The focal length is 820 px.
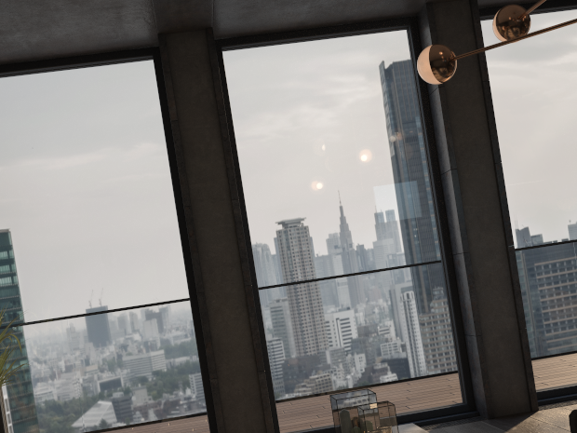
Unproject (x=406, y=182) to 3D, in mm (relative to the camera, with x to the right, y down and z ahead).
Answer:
(879, -245, 6183)

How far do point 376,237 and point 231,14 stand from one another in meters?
1.88

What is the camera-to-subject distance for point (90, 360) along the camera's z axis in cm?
581

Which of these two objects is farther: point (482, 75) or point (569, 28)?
point (569, 28)

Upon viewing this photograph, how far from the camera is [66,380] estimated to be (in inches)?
227

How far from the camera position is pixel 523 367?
585 centimetres

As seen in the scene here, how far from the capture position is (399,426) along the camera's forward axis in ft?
14.1

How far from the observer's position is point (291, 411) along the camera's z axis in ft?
19.4

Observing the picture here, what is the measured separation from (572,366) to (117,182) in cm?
367

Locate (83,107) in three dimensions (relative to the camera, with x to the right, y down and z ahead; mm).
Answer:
(-1470, -772, 5993)

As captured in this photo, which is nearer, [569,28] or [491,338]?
[491,338]

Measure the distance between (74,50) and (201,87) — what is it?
0.93m

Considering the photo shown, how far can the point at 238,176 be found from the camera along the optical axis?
237 inches

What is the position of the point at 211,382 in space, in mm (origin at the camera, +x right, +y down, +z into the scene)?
(-530, 1141, 5587)

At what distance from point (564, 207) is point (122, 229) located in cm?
332

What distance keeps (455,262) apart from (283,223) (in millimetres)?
1303

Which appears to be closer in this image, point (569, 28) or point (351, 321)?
point (351, 321)

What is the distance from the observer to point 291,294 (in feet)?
19.7

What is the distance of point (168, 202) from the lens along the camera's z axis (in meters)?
5.98

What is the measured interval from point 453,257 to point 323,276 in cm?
98

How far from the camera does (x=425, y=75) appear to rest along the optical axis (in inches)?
160
